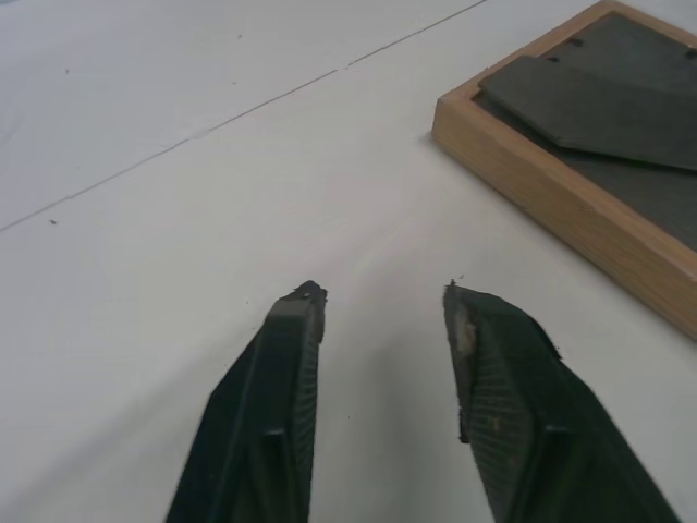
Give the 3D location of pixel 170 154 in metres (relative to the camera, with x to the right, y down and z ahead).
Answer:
(-0.085, -0.052, 0.205)

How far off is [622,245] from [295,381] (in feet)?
0.436

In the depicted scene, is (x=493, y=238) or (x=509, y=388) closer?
(x=509, y=388)

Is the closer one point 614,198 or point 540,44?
point 614,198

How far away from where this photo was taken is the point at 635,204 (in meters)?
0.150

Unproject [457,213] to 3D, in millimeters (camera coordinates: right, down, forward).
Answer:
(46, -21, 179)

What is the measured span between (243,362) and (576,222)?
136 millimetres

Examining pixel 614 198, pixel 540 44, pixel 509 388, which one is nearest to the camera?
pixel 509 388

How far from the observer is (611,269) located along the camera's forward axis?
15.5 centimetres

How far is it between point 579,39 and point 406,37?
92 mm

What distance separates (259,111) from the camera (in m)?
0.219

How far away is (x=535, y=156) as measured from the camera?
6.37 inches

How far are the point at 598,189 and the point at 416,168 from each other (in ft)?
0.240

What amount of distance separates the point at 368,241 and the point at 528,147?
7.1 cm

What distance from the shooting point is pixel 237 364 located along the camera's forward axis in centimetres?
7.1

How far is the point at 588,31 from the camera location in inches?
8.66

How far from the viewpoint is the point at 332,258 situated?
16.4 centimetres

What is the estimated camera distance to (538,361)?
0.067 meters

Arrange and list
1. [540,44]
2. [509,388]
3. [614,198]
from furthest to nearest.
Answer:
[540,44] > [614,198] > [509,388]

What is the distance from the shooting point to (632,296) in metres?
0.159

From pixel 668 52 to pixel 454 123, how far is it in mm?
127

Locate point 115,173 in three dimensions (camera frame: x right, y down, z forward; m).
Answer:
(-0.109, -0.042, 0.199)
